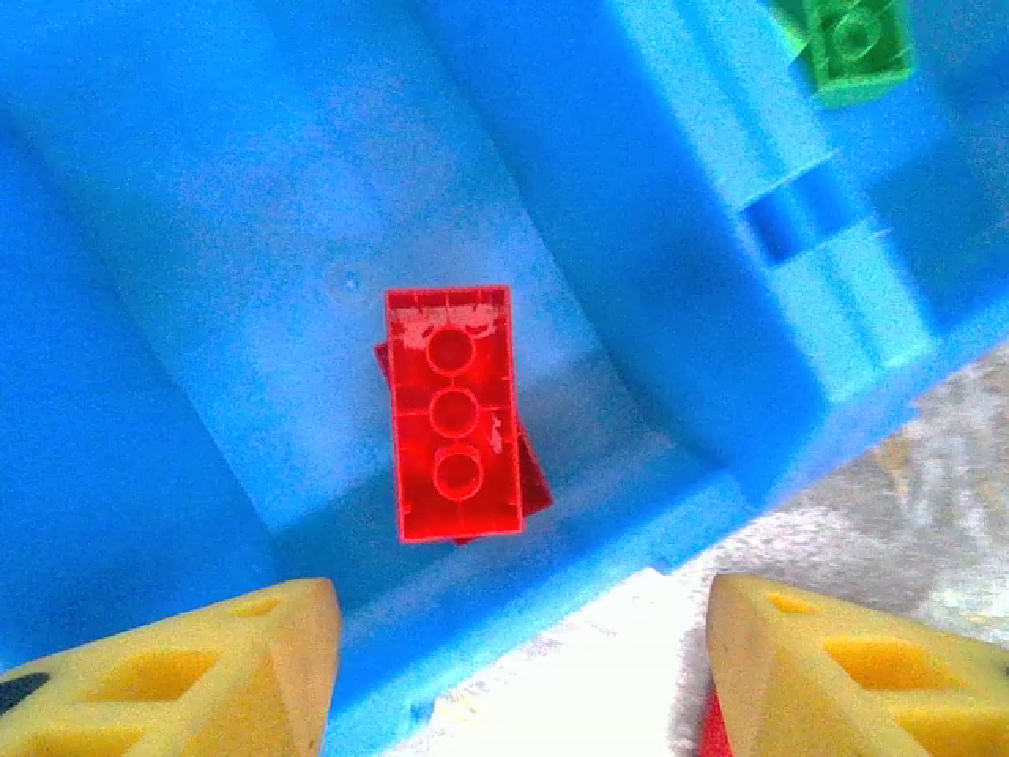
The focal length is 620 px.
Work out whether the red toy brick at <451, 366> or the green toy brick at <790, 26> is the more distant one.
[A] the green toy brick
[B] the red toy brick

A

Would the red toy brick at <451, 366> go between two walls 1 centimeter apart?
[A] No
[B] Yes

A

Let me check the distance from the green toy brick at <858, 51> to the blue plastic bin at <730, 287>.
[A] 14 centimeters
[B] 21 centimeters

A

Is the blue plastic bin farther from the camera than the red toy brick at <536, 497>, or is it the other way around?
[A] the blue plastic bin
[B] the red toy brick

B

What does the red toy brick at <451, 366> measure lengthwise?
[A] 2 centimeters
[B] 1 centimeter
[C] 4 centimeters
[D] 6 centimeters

D

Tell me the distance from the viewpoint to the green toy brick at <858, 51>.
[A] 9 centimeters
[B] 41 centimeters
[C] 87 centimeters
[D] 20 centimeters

D

